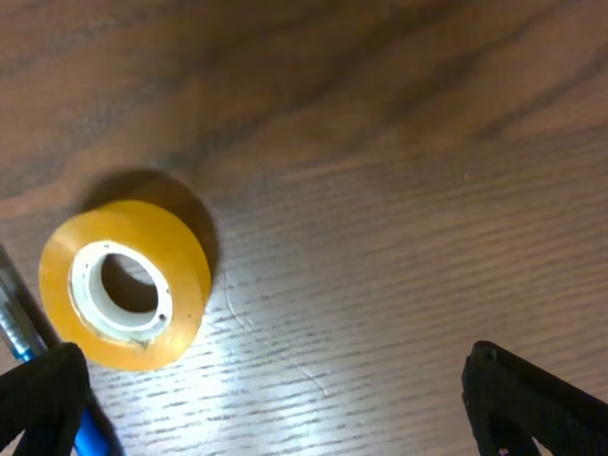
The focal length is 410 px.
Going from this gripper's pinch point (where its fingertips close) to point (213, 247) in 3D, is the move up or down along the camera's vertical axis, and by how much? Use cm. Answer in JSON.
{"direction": "up", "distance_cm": 2.7}

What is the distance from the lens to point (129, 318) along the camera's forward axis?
0.140 meters

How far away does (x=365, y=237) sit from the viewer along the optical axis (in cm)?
14.9

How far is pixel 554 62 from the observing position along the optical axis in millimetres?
139

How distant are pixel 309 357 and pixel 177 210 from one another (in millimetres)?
75

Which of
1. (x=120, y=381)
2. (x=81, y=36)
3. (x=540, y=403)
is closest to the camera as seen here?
(x=540, y=403)

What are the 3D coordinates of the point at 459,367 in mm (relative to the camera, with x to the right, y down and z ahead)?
(60, 54, 164)

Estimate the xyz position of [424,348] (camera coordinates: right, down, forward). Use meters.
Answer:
(0.046, 0.046, 0.161)

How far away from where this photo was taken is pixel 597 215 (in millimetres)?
153

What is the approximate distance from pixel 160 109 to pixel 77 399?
0.090 m

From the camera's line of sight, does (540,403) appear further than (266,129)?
No

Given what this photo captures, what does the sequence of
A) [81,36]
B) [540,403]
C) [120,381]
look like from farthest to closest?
[120,381]
[81,36]
[540,403]

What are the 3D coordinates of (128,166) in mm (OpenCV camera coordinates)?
(-61, -21, 137)

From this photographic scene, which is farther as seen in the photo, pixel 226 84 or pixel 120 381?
pixel 120 381

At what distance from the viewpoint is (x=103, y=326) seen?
0.134 meters

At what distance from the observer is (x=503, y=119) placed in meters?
0.142

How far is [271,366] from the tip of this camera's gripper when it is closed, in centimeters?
6.7

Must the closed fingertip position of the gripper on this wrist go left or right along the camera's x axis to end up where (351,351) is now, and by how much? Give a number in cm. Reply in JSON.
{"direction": "right", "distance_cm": 2.5}

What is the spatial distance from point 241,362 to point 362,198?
0.255 feet

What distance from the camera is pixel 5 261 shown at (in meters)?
0.142

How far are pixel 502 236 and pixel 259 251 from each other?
0.087 metres

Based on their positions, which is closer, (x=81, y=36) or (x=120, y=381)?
(x=81, y=36)

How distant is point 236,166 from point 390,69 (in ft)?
0.197

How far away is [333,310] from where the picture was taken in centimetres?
15.5

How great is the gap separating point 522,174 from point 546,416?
0.097 meters

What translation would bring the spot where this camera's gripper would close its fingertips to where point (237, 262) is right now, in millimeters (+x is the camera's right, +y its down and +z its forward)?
(-17, -22, 53)

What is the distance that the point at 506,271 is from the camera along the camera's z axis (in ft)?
0.511
